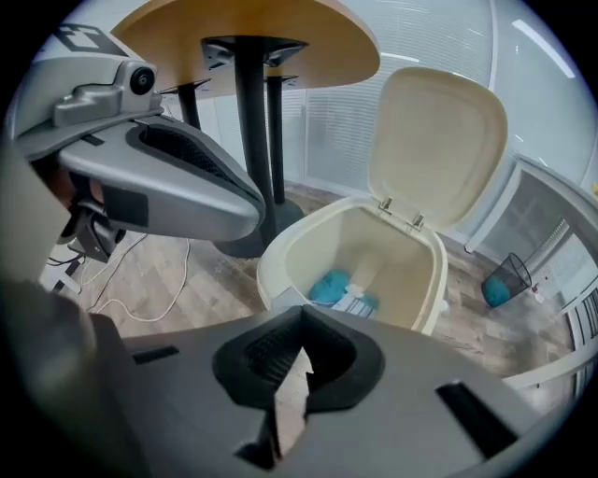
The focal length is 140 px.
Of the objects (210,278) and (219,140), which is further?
(219,140)

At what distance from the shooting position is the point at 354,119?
0.68m

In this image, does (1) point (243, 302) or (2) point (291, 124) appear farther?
(2) point (291, 124)

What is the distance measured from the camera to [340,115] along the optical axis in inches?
27.56

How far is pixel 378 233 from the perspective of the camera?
267 mm

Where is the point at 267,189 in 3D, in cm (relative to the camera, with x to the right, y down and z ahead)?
(-11.5, -16.5, 47.8)

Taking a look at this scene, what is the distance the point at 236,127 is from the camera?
3.686 feet

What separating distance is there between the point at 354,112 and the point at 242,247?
103.0 centimetres

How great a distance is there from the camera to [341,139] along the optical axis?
2.617 feet

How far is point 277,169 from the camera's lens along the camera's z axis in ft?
2.65

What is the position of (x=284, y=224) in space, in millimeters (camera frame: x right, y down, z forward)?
(-88, -69, 778)

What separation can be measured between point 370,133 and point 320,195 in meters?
0.53

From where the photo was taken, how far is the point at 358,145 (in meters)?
0.77

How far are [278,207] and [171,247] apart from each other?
0.81 meters

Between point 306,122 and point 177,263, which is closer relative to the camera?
point 177,263

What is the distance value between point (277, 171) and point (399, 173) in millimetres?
748

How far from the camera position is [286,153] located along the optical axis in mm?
1054

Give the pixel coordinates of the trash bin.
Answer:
[322,238]
